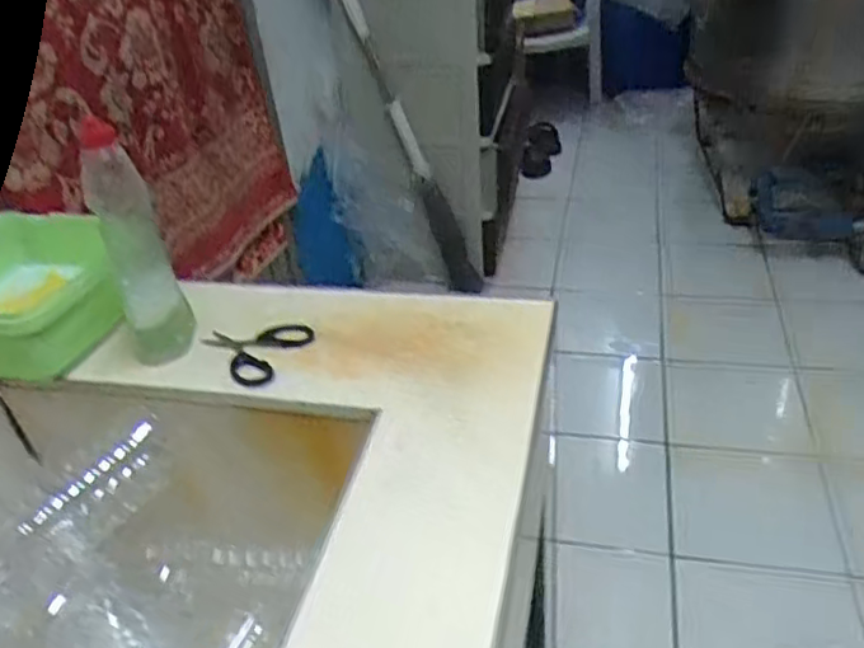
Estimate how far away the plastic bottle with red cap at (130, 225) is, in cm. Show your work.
Edge pixels: (90, 114), (173, 360)
Actual size: about 22.7 cm
Apparent size = sqrt((173 - 90)^2 + (360 - 114)^2) = 260 px
Focal length: about 770 px
Depth = focal length * actual size / apparent size = 770 * 22.7 / 260 = 67.2 cm
